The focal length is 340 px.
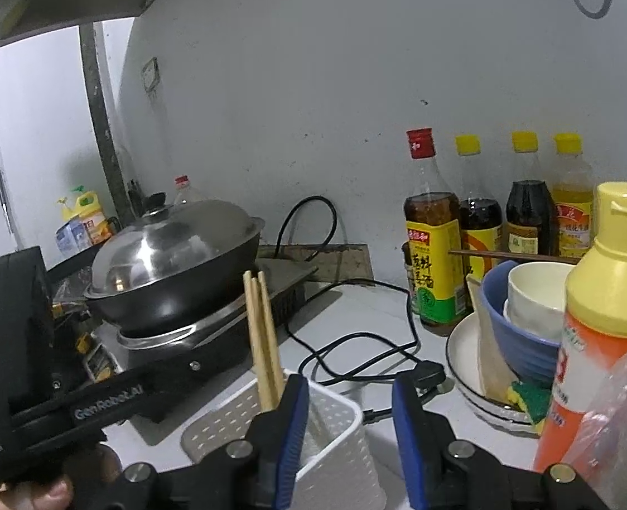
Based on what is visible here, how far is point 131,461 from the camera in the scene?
1.080 ft

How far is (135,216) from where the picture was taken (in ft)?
3.571

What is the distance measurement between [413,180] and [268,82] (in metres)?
0.341

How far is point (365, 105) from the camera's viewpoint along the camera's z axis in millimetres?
504

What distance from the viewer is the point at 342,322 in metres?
0.526

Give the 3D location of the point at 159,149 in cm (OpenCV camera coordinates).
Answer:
(-47.7, -33.1, 94.5)

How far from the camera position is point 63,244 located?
91.9 centimetres

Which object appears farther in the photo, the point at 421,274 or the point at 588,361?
the point at 421,274

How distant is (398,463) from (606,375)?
220 millimetres

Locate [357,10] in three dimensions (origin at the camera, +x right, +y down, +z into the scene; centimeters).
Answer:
(5.6, -39.0, 43.7)

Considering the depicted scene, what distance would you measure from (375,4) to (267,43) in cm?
23.3

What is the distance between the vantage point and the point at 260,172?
27.85 inches

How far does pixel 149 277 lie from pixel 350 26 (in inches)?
18.74

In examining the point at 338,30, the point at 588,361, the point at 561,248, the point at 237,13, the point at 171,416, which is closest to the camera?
the point at 588,361

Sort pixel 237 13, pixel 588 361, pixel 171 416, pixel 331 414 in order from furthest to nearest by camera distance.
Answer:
1. pixel 237 13
2. pixel 171 416
3. pixel 331 414
4. pixel 588 361

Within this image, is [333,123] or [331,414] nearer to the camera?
[331,414]

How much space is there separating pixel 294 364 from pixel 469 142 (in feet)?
1.216

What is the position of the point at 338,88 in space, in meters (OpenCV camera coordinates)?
(0.035, -0.278, 0.520)

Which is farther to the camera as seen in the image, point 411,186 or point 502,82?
point 411,186

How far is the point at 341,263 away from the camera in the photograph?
64.9cm

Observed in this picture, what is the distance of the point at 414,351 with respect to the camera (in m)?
0.409

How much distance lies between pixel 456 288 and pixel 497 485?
371mm

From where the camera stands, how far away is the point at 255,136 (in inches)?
26.68
